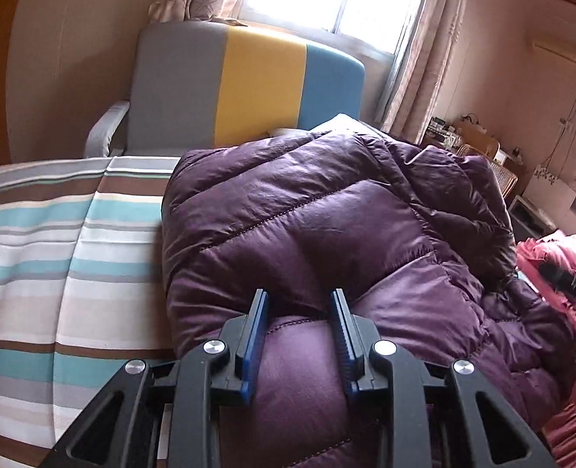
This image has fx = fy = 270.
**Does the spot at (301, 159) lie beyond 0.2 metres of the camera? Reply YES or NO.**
NO

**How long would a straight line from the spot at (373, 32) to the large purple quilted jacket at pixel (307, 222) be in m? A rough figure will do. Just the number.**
1.86

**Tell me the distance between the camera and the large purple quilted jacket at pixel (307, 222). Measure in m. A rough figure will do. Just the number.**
0.14

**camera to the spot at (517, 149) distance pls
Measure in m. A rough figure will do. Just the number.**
1.93

